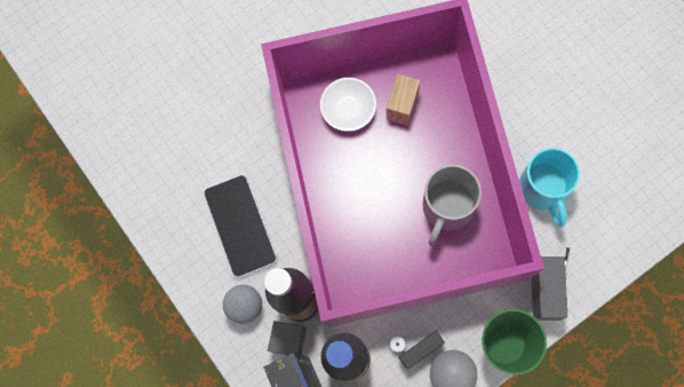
(1) Which would the camera see as farther away: the bottle near x=291, y=294 or the mug near x=551, y=180?
Solution: mug
(2) What distance is the block near x=421, y=349 from the camera at, in meters?
Solution: 1.038
(3) How long would a straight line from the block near x=421, y=349 to the mug near x=551, y=180 be, in meters?
Solution: 0.323
